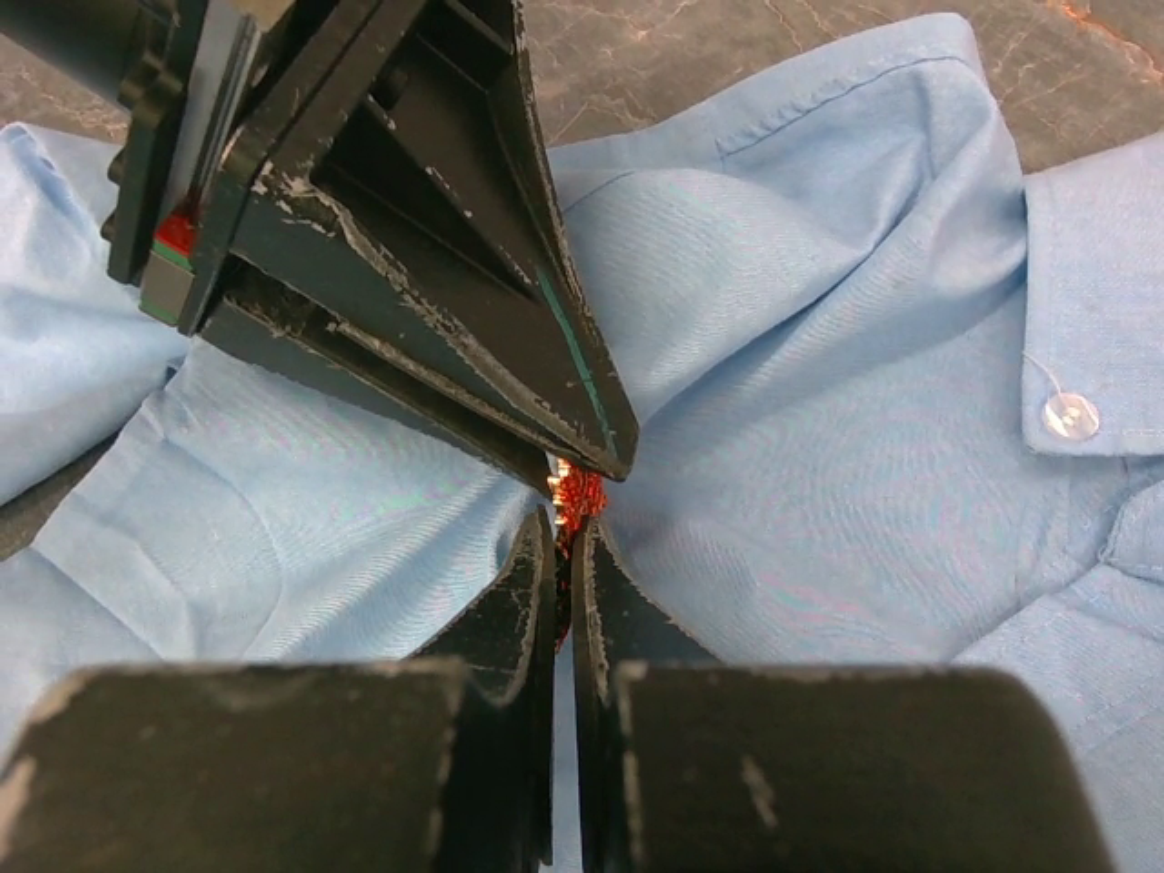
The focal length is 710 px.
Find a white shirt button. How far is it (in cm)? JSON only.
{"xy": [1066, 417], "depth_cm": 17.1}
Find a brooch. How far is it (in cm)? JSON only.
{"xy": [579, 486], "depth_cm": 14.9}
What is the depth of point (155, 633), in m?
0.177
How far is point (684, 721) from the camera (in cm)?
3.3
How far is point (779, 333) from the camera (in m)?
0.183
